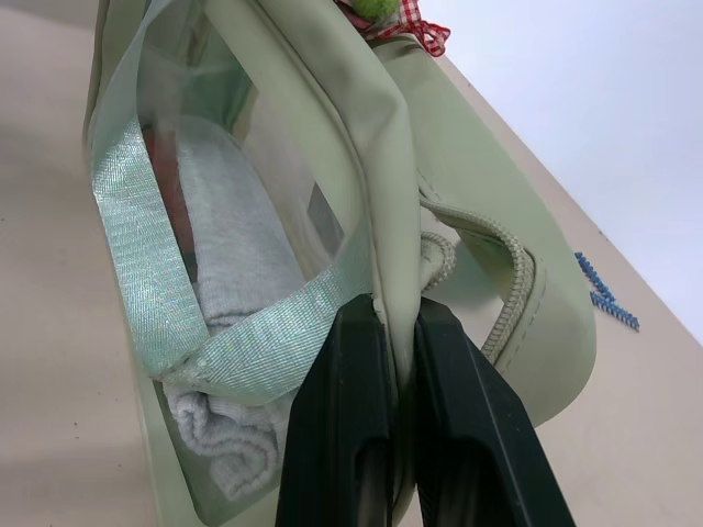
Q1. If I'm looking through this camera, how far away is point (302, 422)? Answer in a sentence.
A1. Looking through the camera, point (302, 422) is about 0.063m away.

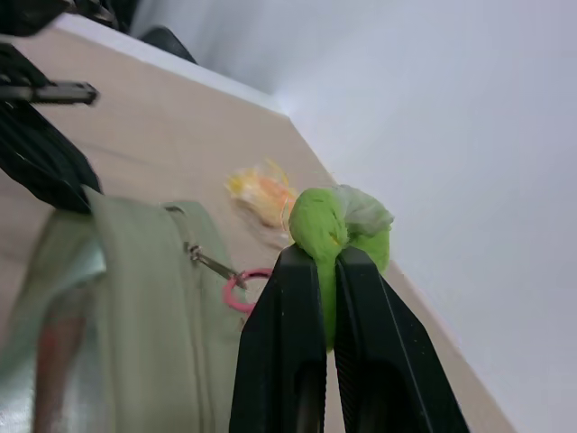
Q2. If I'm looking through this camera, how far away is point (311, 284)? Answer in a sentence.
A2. Looking through the camera, point (311, 284) is about 0.071m away.

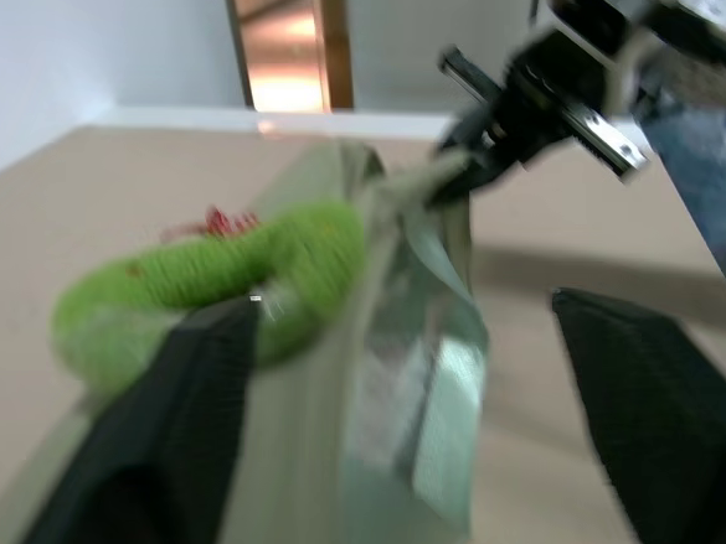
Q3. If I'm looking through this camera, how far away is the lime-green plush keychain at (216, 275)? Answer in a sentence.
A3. Looking through the camera, the lime-green plush keychain at (216, 275) is about 0.133m away.

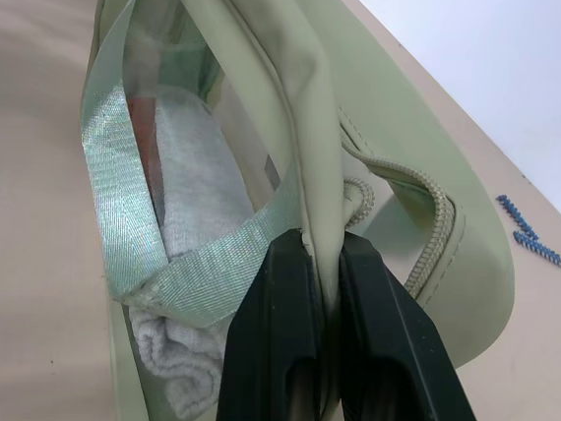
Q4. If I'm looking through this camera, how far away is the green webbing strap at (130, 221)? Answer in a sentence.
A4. Looking through the camera, the green webbing strap at (130, 221) is about 0.159m away.

